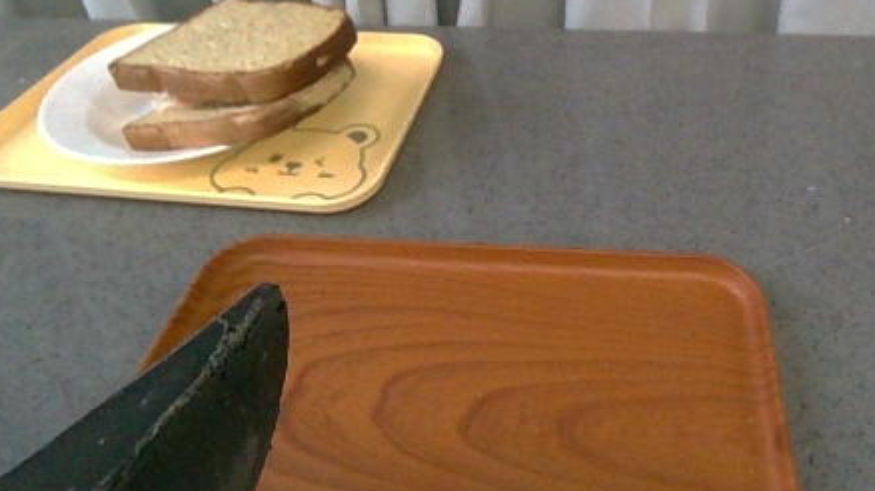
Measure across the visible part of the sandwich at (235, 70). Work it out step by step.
Real size ≈ 14.3 cm
Edge pixels: (140, 91), (353, 45)
Apparent size = √((353 - 140)² + (91 - 45)²) = 218 px
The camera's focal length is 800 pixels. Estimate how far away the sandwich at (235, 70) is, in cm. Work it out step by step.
Distance = focal length · real size / apparent size = 800 · 14.3 / 218 = 52.5 cm
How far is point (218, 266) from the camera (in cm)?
45.3
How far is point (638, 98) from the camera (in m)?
0.61
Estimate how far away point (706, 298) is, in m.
0.43
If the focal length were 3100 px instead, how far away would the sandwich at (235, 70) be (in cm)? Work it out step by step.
Distance = focal length · real size / apparent size = 3100 · 14.3 / 218 = 203.3 cm
